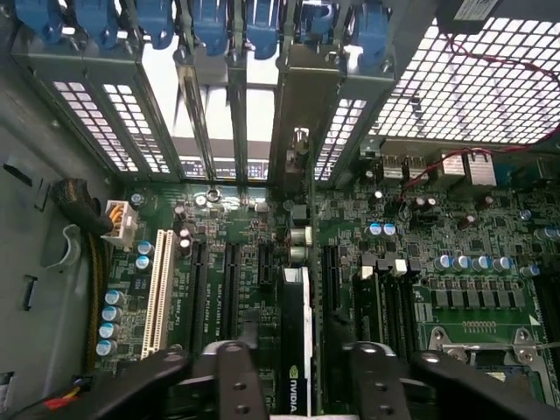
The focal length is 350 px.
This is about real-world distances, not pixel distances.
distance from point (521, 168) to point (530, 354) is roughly 12.5 cm
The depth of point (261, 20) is 12.7 cm.
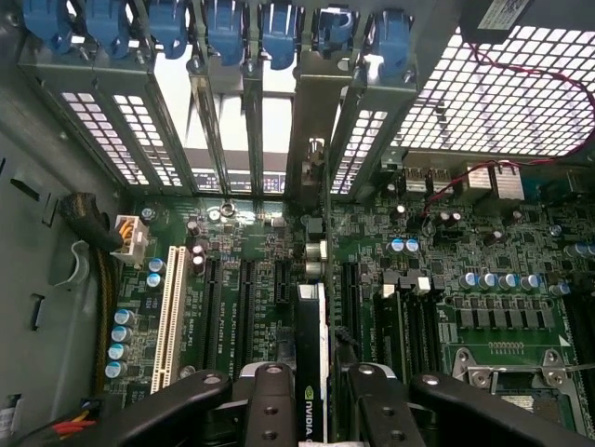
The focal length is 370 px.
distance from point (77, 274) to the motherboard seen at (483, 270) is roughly 23.2 cm
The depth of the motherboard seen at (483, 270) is 23.4 cm.
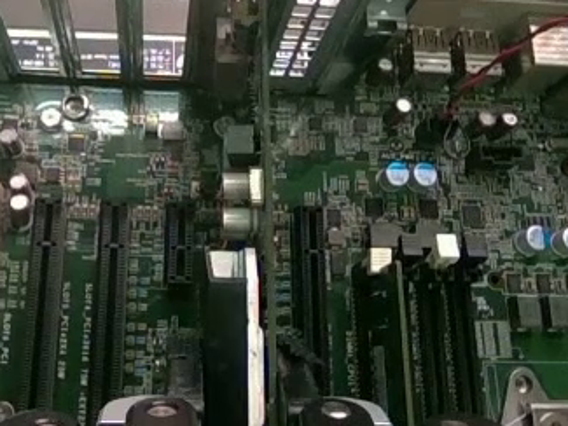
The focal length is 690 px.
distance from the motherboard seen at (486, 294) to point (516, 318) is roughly 1.1 cm
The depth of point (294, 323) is 21.8 cm.
